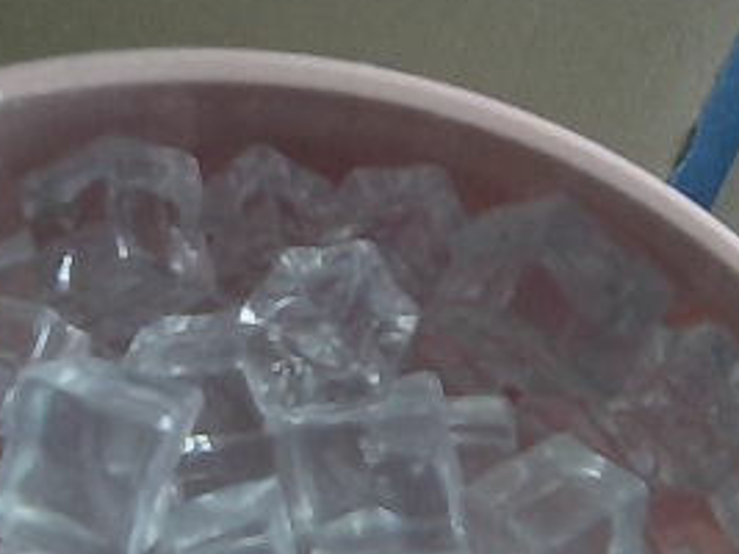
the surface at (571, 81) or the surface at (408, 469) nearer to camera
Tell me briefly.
The surface at (408, 469) is closer.
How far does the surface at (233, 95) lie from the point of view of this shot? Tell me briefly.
Its depth is about 0.146 m.
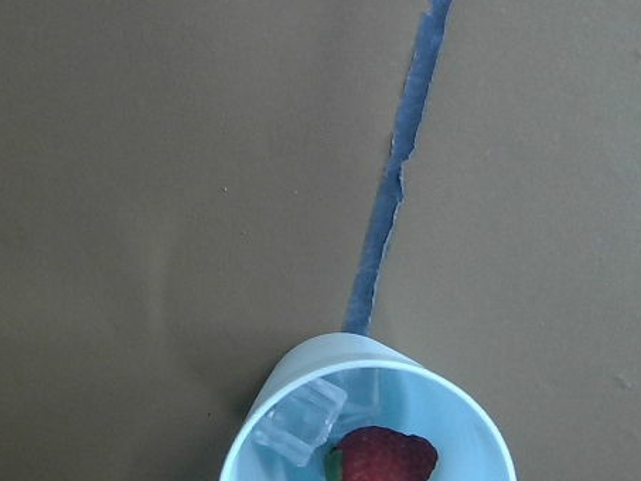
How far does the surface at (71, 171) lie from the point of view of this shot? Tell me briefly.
Its depth is about 0.237 m.
